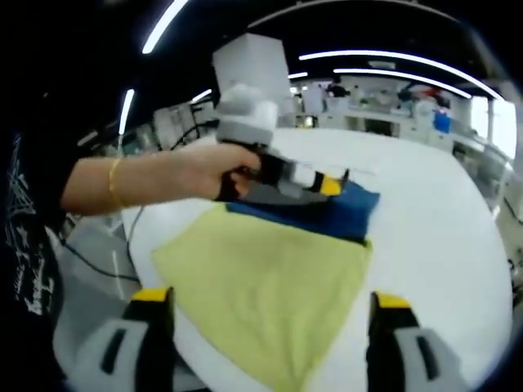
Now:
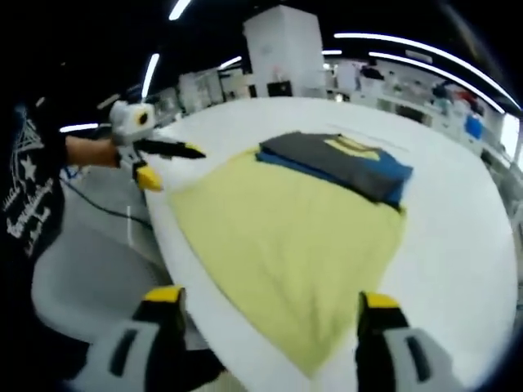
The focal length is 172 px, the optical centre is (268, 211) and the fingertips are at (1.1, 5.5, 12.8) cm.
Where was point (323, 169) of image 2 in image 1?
[289, 215]
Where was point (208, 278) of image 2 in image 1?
[196, 331]
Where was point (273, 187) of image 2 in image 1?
[244, 241]
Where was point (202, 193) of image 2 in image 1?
[181, 249]
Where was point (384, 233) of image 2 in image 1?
[349, 272]
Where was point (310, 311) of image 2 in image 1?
[286, 353]
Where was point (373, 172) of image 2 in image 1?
[338, 210]
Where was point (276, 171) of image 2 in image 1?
[246, 222]
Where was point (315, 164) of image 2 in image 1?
[282, 211]
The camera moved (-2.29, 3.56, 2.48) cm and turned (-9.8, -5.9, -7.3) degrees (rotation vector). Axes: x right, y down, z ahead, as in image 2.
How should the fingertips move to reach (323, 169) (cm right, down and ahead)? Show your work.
Match in image 1: (289, 215)
Lens distortion: too large to triangulate
Estimated depth: about 29.1 cm
Right of the camera: about 9.8 cm
Down from the camera: about -7.6 cm
Offset = (right, down, depth) - fingertips = (9.8, -7.6, 29.1) - (1.1, 5.5, 12.8) = (8.7, -13.1, 16.3) cm
Between the fingers? no
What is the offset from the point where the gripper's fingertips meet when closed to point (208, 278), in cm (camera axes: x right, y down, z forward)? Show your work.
Match in image 1: (196, 331)
Lens distortion: too large to triangulate
Estimated depth: about 17.6 cm
Right of the camera: about -6.8 cm
Down from the camera: about 7.7 cm
Offset = (right, down, depth) - fingertips = (-6.8, 7.7, 17.6) - (1.1, 5.5, 12.8) = (-7.9, 2.2, 4.8) cm
Between the fingers? no
